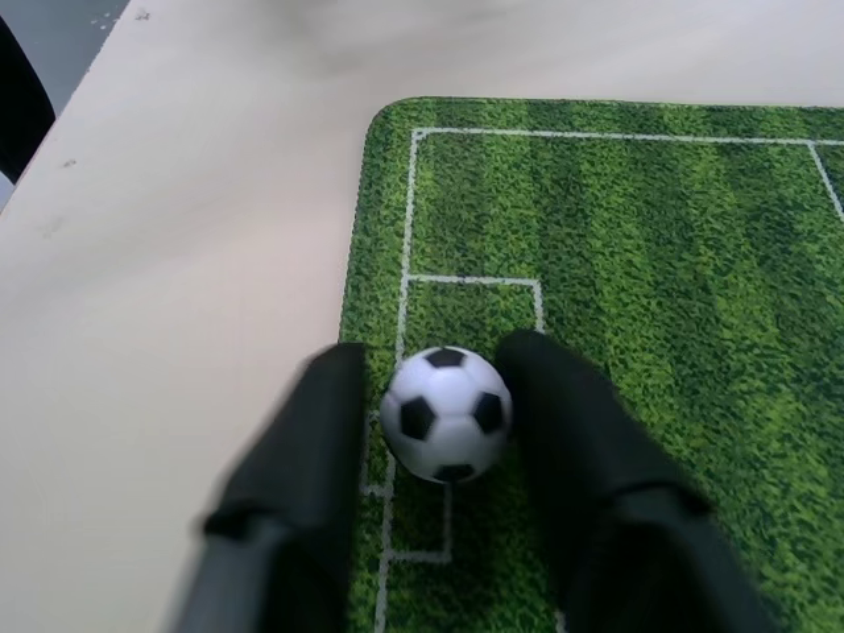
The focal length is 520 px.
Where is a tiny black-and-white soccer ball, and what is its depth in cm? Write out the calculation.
Position in the image: (446, 405)
Opposite edges: (445, 347), (445, 482)
Apparent size = 482 - 347 = 135 px
Physical size ≈ 2.1 cm
Depth = focal length × physical size / apparent size = 520 × 2.1 / 135 = 8.1 cm
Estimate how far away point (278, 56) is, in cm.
16.7
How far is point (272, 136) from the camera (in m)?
0.15
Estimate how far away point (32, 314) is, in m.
0.12
